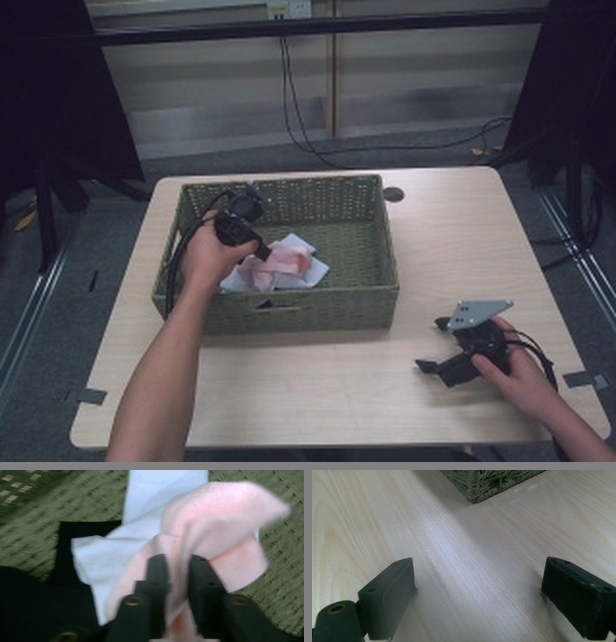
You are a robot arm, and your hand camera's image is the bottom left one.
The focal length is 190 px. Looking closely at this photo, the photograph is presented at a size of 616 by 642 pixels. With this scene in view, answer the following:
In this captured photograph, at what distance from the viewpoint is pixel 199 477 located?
169 mm

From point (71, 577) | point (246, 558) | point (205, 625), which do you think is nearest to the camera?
point (205, 625)

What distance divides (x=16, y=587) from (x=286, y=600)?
22.5cm

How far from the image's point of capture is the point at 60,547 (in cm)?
15.7

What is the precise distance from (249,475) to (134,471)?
0.365ft

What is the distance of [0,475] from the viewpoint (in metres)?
0.145

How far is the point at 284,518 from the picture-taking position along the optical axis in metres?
0.182

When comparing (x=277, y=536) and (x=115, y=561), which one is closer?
(x=115, y=561)

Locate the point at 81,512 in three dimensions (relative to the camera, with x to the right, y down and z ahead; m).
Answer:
(-0.062, -0.039, 0.173)

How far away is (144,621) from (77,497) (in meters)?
0.151

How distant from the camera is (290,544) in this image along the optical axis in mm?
180

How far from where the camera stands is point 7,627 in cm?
14.7

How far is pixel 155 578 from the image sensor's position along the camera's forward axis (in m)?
0.082

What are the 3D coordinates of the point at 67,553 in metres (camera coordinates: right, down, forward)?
(-0.067, -0.002, 0.155)

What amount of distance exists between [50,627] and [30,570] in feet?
0.174

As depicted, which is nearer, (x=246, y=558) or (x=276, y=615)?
(x=246, y=558)

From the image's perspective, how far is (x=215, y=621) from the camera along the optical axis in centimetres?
7.6

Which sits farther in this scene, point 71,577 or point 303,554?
point 303,554

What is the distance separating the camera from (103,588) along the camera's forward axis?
0.141 meters

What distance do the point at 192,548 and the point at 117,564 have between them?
0.056m

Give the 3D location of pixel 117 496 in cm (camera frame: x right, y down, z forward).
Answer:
(-3.1, -5.4, 17.7)

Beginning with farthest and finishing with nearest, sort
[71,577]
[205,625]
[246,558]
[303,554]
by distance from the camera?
[303,554] > [71,577] > [246,558] > [205,625]

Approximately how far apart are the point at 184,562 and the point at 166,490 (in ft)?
0.285
